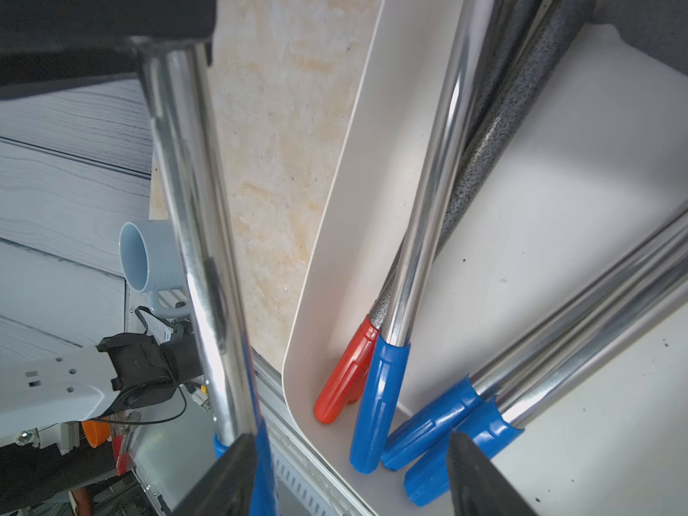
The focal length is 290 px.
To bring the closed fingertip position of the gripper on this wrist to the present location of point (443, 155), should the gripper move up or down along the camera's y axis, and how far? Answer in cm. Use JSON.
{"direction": "up", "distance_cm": 11.1}

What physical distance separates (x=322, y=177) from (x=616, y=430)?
0.312 metres

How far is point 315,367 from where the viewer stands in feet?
0.926

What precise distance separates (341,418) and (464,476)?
218 mm

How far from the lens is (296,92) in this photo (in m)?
0.327

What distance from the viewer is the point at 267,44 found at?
0.344 m

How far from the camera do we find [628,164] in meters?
0.172

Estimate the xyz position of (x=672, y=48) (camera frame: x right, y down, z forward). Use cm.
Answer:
(17.5, -10.4, 15.2)

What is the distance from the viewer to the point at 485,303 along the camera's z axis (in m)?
0.224

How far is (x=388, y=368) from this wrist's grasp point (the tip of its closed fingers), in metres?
0.117

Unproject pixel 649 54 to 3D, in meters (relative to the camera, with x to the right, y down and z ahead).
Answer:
(0.172, -0.107, 0.162)

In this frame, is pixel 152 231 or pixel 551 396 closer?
pixel 551 396

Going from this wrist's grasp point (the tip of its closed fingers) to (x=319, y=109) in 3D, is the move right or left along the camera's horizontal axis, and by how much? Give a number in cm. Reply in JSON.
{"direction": "left", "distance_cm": 2.9}

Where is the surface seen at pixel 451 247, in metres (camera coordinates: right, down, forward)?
(0.088, -0.007, 0.234)

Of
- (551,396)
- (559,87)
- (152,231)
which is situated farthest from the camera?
(152,231)

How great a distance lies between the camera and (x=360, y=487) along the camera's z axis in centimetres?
22.5

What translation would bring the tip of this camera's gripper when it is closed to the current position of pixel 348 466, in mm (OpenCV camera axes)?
(0, 109, 143)

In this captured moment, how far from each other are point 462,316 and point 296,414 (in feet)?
0.551

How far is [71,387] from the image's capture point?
28.9 centimetres

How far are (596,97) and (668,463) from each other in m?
0.221

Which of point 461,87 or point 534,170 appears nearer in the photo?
point 461,87

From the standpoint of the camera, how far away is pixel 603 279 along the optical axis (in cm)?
16.1

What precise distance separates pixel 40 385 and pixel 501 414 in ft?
1.312

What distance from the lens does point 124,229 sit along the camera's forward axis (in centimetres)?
38.2

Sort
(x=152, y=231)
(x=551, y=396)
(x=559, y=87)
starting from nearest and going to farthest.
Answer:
(x=551, y=396)
(x=559, y=87)
(x=152, y=231)

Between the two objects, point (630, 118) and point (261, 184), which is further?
point (261, 184)

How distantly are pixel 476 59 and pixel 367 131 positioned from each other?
75mm
